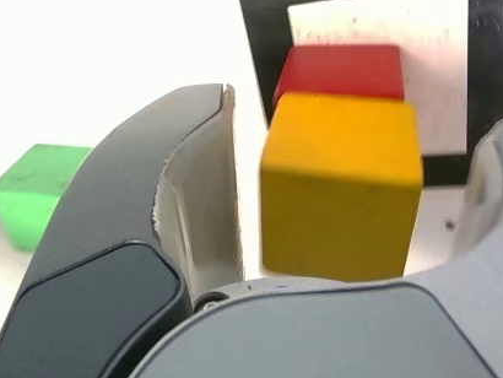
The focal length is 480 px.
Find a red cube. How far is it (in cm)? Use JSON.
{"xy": [351, 69], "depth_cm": 16.2}
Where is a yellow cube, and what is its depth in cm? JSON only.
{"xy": [340, 163], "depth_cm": 12.1}
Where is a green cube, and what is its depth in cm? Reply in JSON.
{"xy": [27, 194], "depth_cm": 21.2}
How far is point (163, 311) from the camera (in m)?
0.064
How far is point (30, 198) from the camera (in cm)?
21.2
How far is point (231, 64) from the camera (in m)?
0.196
